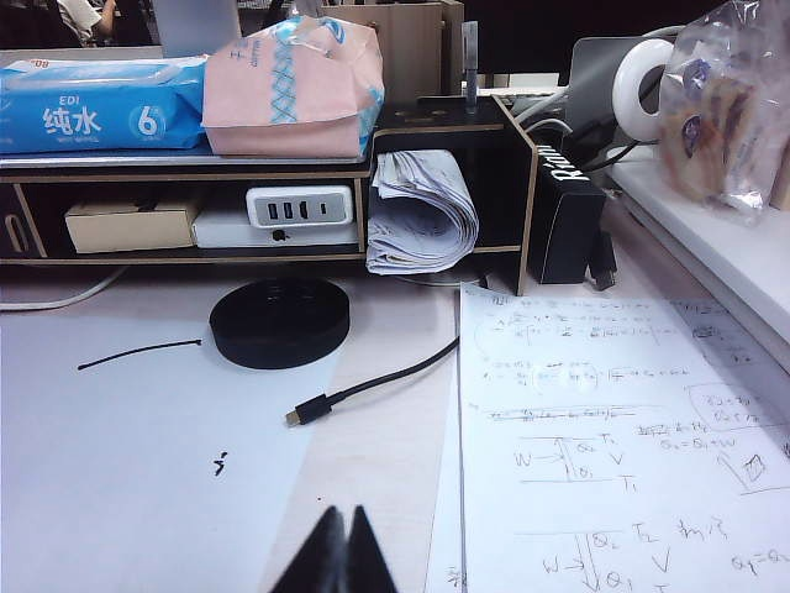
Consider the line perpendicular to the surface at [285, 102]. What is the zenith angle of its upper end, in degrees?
43 deg
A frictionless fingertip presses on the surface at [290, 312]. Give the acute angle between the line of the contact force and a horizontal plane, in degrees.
86 deg
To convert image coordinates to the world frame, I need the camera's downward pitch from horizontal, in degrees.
31 deg
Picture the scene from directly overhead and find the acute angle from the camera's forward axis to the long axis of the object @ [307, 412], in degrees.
58 deg
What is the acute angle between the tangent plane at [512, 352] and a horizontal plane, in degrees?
0 deg
